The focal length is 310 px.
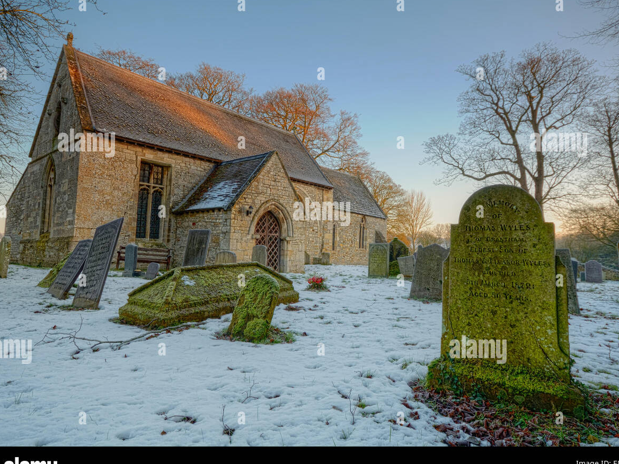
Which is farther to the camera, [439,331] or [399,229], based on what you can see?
[399,229]

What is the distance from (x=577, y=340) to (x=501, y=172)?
17.4 meters

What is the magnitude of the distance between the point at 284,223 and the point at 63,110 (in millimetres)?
10560

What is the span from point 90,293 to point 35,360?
2765mm

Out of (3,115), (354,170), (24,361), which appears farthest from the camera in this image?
(354,170)

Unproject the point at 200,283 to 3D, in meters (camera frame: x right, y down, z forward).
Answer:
(-1.82, 0.86, 5.33)

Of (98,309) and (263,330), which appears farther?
(98,309)

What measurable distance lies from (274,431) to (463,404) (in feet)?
5.26

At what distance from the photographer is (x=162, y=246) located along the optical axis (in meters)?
13.6

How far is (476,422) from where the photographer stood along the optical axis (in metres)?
2.29

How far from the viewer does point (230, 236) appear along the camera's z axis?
11648mm

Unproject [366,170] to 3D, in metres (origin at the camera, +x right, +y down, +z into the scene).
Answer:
(5.92, -6.31, 32.27)

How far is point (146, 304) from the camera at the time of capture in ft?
15.9

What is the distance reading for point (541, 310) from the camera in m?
2.60

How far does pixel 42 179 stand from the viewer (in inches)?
581

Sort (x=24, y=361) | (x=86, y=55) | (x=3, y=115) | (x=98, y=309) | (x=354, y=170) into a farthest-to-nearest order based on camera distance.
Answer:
(x=354, y=170) > (x=86, y=55) > (x=3, y=115) > (x=98, y=309) > (x=24, y=361)

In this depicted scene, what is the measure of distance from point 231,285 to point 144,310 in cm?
142

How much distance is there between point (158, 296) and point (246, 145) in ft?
48.5

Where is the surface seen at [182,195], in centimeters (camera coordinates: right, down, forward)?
(-567, -165, 1434)

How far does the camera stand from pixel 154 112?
15.1 metres

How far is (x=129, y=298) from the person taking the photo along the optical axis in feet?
17.0

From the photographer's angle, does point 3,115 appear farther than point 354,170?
No

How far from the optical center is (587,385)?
2870 millimetres
